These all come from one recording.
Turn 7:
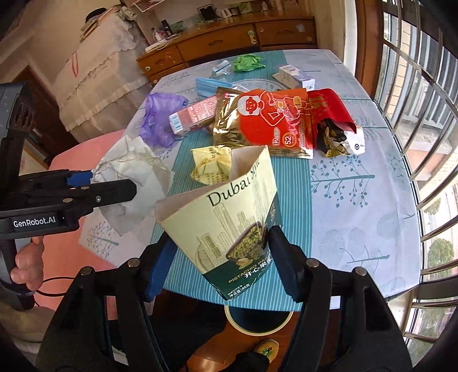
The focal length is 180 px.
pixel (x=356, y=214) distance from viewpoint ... 17 centimeters
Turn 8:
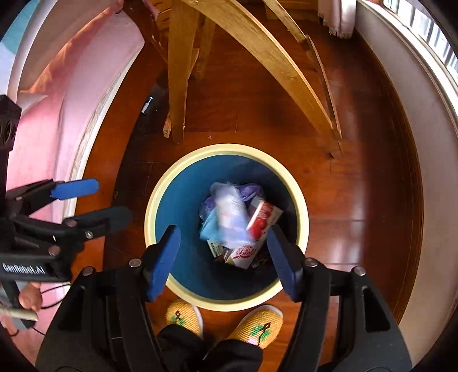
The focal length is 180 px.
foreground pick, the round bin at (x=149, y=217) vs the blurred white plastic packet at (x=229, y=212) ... the round bin
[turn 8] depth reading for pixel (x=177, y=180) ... 28 centimeters
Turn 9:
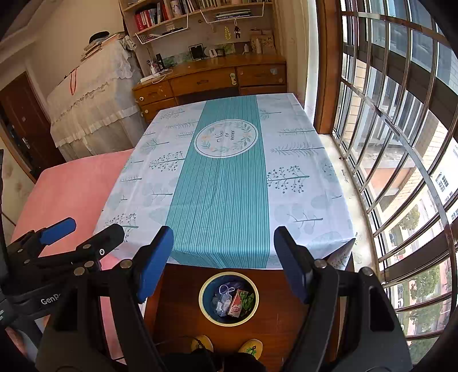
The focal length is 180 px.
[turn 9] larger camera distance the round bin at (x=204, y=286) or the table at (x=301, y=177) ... the round bin
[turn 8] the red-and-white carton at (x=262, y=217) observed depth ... 33 centimeters
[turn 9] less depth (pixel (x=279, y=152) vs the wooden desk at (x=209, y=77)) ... pixel (x=279, y=152)
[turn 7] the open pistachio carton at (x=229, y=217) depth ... 9 centimeters
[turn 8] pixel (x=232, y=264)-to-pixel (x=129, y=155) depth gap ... 29 centimeters
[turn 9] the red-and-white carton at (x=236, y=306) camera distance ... 63 centimeters
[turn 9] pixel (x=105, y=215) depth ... 43 centimeters
